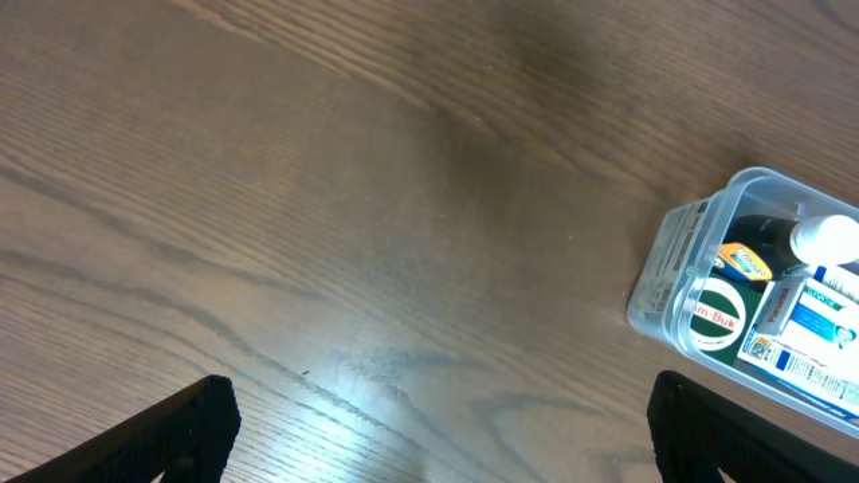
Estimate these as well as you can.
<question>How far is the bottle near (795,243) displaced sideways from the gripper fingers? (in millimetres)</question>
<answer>right by 231 millimetres</answer>
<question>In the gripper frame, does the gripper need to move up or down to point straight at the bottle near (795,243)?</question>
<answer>down</answer>
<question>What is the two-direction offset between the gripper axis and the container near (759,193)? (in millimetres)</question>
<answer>right by 220 millimetres / down by 26 millimetres</answer>
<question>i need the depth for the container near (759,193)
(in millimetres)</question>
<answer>290 millimetres</answer>
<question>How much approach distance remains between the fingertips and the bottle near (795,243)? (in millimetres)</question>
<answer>176 millimetres</answer>
